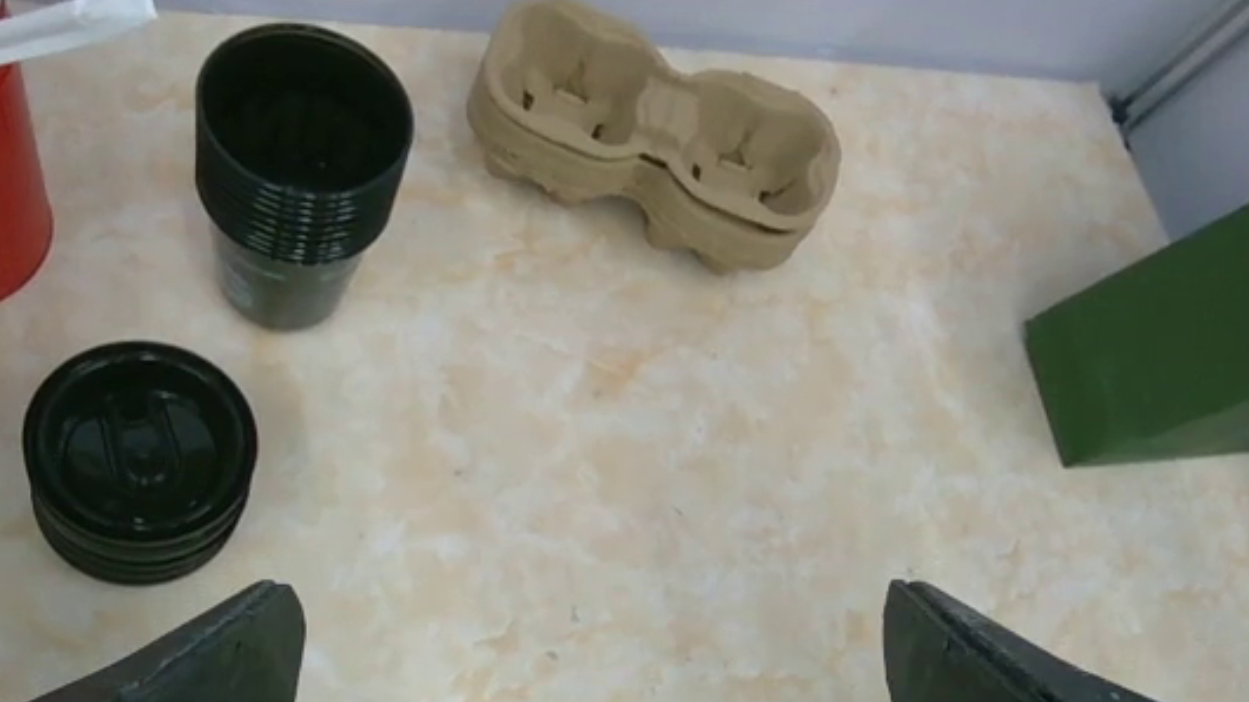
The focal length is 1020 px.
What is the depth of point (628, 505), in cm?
57.8
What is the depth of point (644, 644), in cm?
55.1
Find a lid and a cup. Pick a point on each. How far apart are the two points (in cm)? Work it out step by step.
Lid: at (137, 418), depth ≈ 44.6 cm
Cup: at (305, 111), depth ≈ 46.7 cm
Offset in the image plane ≈ 15.7 cm
Depth offset = 46.7 − 44.6 = 2.1 cm
Straight-line distance = √(offset in the image plane² + depth offset²) = √(15.7² + 2.1²) = 15.8 cm
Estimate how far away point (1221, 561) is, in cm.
73.2
